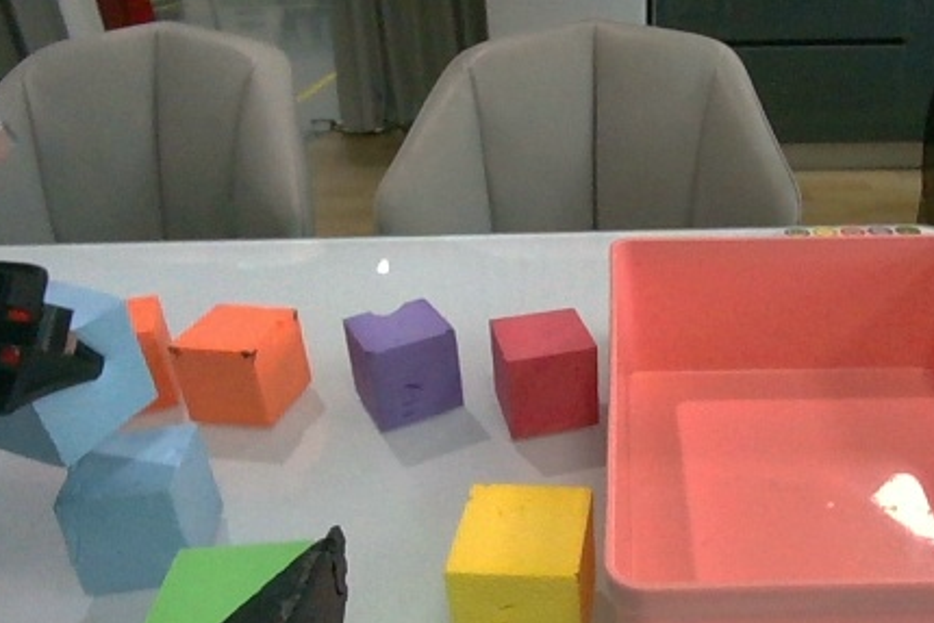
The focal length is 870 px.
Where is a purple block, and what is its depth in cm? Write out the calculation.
Position in the image: (407, 372)
Opposite edges: (393, 312), (421, 419)
Size in the image = √((421 − 393)² + (419 − 312)²) = 111 px
Real size ≈ 7.5 cm
Depth = focal length × real size ÷ size in the image = 870 × 7.5 ÷ 111 = 58.8 cm
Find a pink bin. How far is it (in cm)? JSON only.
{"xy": [861, 452], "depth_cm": 54.5}
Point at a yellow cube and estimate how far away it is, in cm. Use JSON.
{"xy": [518, 574], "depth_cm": 37.4}
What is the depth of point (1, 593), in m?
0.46
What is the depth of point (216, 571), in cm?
37.6
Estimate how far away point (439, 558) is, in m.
0.47
